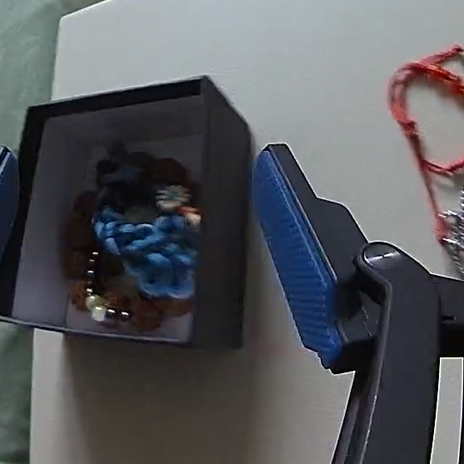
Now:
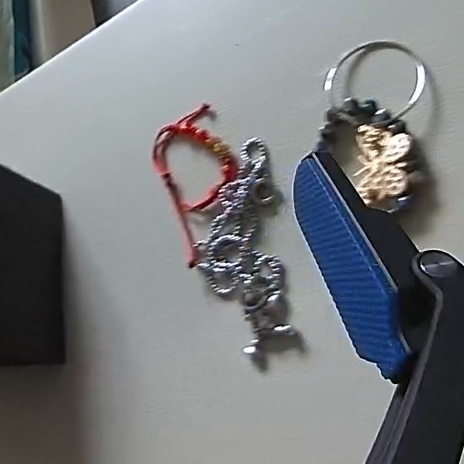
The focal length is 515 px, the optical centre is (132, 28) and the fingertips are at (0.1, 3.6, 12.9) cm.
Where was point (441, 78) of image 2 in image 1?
out of view
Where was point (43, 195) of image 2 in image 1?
[236, 124]
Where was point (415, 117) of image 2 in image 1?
out of view
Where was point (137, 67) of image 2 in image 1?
out of view
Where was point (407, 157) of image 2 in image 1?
out of view
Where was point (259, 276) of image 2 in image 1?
out of view
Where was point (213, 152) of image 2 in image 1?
out of view
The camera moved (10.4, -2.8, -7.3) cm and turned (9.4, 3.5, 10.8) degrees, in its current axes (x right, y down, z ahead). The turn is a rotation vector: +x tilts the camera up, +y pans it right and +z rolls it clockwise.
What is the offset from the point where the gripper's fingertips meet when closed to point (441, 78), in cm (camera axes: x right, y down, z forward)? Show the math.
In image 1: out of view, so can't triangulate
Depth ≈ 21.3 cm
Right of the camera ≈ 14.7 cm
Down from the camera ≈ 2.4 cm
From the fingertips = (right, down, depth) - fingertips = (14.7, 2.4, 21.3) - (0.1, 3.6, 12.9) = (14.6, -1.2, 8.4) cm
Between the fingers? no
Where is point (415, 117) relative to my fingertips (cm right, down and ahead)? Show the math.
In image 1: out of view, so can't triangulate
Depth ≈ 21.2 cm
Right of the camera ≈ 13.3 cm
Down from the camera ≈ 4.2 cm
From the fingertips = (right, down, depth) - fingertips = (13.3, 4.2, 21.2) - (0.1, 3.6, 12.9) = (13.2, 0.6, 8.3) cm
Between the fingers? no
